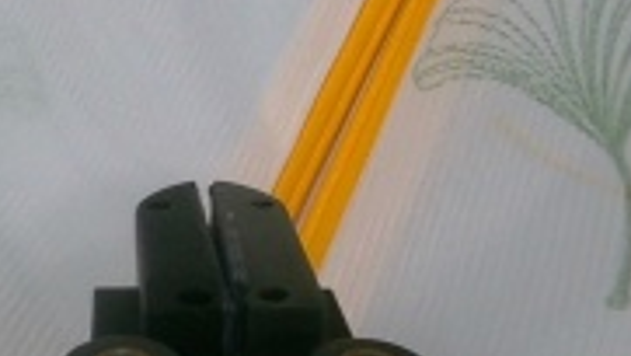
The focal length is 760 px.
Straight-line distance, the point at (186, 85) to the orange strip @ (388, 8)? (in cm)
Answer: ~4.1 cm.
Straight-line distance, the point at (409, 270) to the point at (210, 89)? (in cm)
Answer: ~4.4 cm.
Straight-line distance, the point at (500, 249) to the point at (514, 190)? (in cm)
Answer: ~1.1 cm.
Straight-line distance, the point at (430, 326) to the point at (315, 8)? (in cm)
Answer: ~5.9 cm.
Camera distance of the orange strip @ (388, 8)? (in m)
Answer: ~0.145 m.
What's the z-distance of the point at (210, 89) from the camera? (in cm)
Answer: ~12.8 cm.
